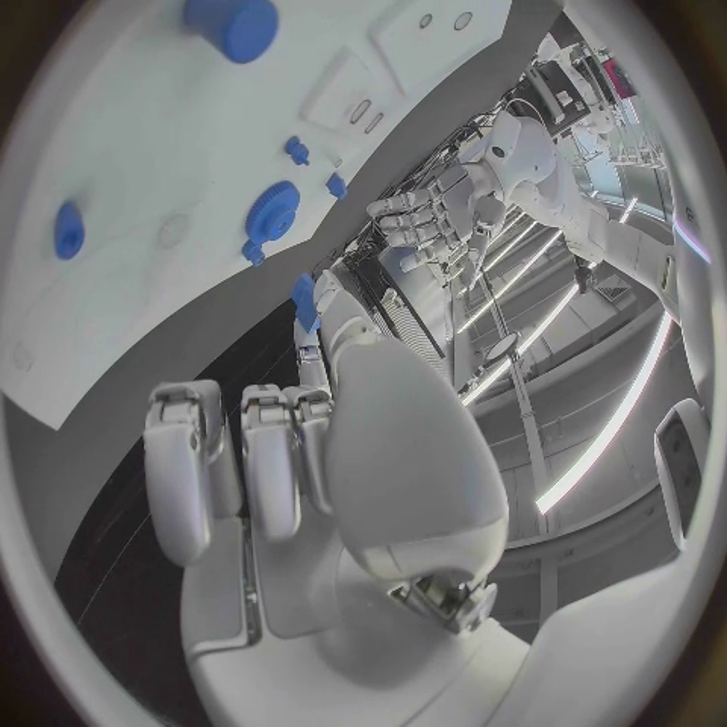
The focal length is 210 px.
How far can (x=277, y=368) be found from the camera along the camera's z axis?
0.796 m

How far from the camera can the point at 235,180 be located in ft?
0.354

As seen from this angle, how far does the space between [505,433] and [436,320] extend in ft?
9.168

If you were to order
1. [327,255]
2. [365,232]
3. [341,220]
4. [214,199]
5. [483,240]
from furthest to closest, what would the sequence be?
[365,232], [327,255], [341,220], [483,240], [214,199]

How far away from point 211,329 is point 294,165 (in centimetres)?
23.5

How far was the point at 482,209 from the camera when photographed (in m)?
0.201

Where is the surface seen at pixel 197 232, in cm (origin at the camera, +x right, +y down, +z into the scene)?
(-11.8, -7.9, 11.3)

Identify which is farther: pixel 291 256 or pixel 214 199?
pixel 291 256

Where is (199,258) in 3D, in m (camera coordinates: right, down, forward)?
(-0.134, -0.072, 0.134)

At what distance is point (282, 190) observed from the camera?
5.94 inches

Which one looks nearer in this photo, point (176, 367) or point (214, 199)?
point (214, 199)

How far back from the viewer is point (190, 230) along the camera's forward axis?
10.4 cm

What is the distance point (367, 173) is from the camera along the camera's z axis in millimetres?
287

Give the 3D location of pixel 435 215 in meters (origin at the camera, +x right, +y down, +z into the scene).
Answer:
(0.114, -0.171, 0.251)

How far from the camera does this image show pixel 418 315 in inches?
25.07

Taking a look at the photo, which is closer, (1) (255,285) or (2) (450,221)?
(2) (450,221)

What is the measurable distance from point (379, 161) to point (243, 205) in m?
0.256

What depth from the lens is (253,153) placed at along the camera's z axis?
0.331ft

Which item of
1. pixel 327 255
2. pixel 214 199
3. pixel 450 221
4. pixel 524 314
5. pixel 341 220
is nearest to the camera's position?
pixel 214 199

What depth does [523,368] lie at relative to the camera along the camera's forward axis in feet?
9.171

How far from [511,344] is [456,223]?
648mm

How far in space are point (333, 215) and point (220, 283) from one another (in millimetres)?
241

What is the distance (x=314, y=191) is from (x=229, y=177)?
13.3 cm
